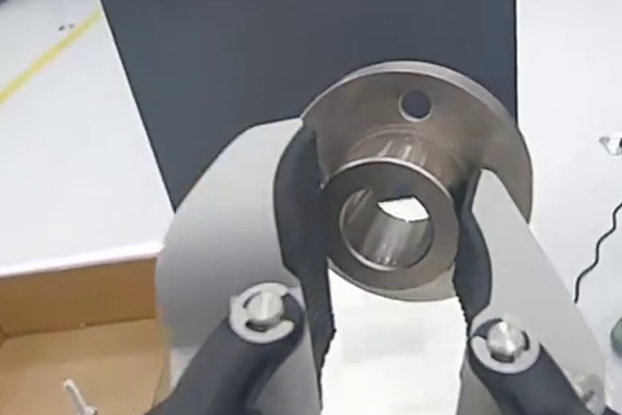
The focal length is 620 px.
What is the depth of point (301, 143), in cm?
12.0
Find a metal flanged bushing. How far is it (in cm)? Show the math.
Location: (407, 136)
Edge pixels: (404, 62), (445, 297)
Span in pixels = sqrt((445 - 404)^2 + (297 - 62)^2) = 239 px
Physical span: about 5.3 cm
Depth = focal length * physical span / span in pixels = 620 * 5.3 / 239 = 13.7 cm
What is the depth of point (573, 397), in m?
0.081
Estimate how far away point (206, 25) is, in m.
1.105
